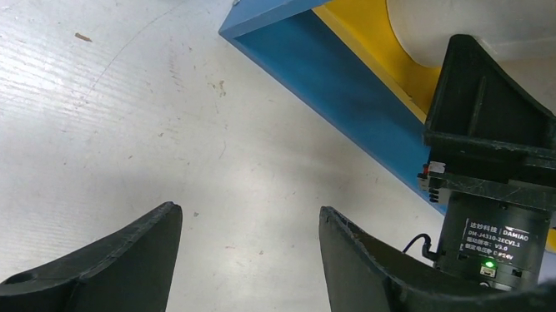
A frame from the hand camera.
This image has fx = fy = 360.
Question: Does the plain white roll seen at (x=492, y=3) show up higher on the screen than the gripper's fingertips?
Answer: Yes.

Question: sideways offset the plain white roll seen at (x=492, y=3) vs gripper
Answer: 5.5 in right or so.

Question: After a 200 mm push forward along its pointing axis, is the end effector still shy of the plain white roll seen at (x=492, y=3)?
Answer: no

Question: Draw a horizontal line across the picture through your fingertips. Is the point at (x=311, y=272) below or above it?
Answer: In the picture, the point at (x=311, y=272) is below the fingertips.

